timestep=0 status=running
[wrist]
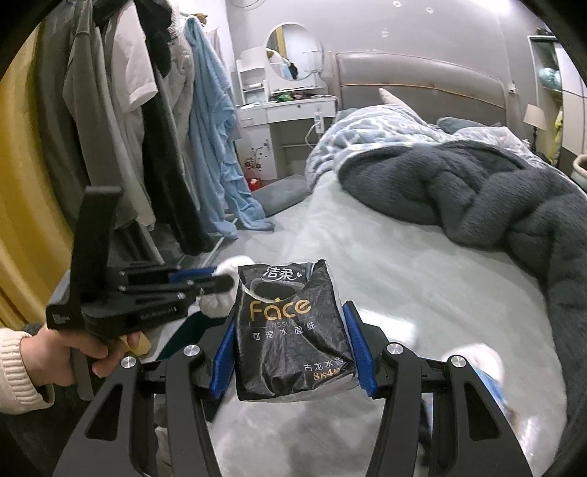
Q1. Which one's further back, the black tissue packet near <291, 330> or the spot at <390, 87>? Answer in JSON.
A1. {"estimate": "spot at <390, 87>"}

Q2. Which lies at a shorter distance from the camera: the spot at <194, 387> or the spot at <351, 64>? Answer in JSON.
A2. {"estimate": "spot at <194, 387>"}

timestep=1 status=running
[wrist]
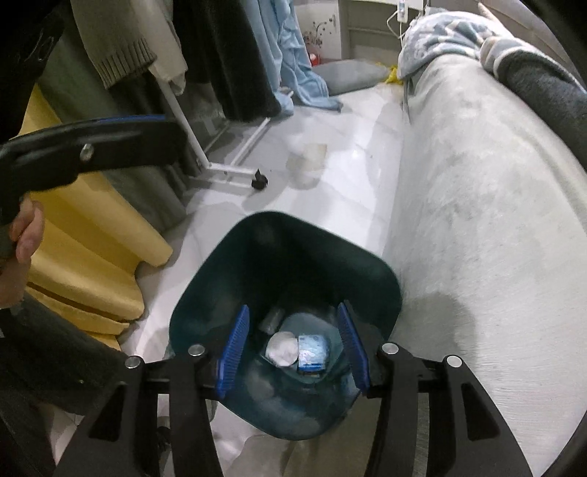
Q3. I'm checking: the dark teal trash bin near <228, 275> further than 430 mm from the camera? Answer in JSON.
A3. {"estimate": false}

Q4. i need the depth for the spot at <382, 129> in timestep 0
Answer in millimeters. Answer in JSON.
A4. {"estimate_mm": 740}

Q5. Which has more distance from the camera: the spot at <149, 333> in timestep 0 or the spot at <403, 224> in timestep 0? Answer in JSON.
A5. {"estimate": "spot at <149, 333> in timestep 0"}

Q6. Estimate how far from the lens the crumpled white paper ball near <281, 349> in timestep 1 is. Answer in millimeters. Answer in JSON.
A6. {"estimate_mm": 430}

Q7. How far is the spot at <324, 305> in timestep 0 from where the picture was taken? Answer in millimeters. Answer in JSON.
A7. {"estimate_mm": 105}

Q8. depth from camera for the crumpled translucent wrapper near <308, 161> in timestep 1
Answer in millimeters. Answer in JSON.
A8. {"estimate_mm": 703}

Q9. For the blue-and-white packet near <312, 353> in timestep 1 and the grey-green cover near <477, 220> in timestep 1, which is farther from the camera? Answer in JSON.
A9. {"estimate": "blue-and-white packet"}

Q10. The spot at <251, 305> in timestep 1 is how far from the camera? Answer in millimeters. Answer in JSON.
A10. {"estimate_mm": 403}

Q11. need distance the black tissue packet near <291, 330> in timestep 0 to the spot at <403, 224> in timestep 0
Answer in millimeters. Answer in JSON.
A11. {"estimate_mm": 342}

